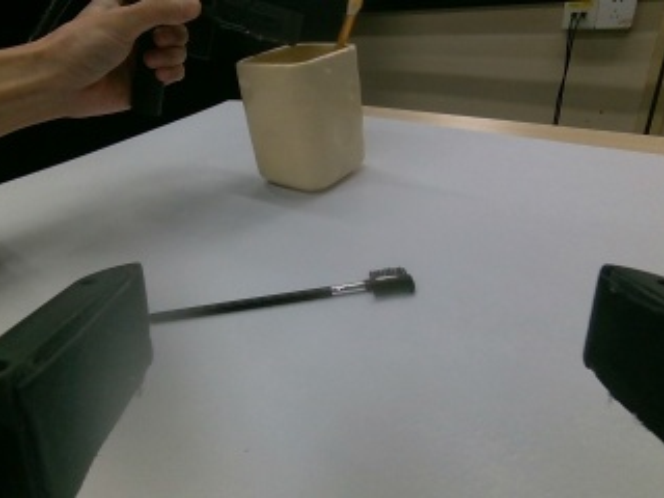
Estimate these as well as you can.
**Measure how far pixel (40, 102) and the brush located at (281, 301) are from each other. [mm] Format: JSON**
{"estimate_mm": 225}

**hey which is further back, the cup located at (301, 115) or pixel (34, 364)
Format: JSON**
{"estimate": "cup located at (301, 115)"}

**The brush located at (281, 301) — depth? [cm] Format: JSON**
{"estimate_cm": 27.6}

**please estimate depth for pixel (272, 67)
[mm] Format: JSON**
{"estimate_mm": 344}

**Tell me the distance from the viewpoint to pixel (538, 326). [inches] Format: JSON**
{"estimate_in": 9.2}

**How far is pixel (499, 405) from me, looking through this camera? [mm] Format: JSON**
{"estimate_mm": 197}

